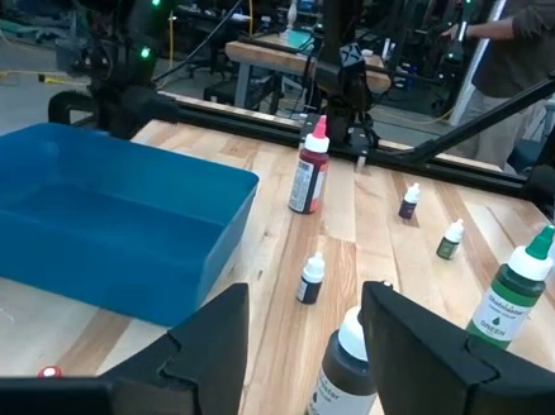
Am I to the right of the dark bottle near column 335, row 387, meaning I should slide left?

no

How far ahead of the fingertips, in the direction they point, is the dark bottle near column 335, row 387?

Still 8.1 centimeters.

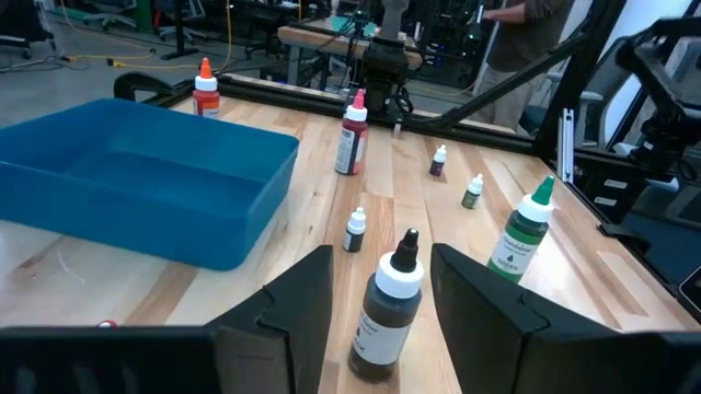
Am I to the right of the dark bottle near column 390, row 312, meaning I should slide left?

no

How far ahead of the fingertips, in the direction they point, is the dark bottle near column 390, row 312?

Still 8.1 centimeters.

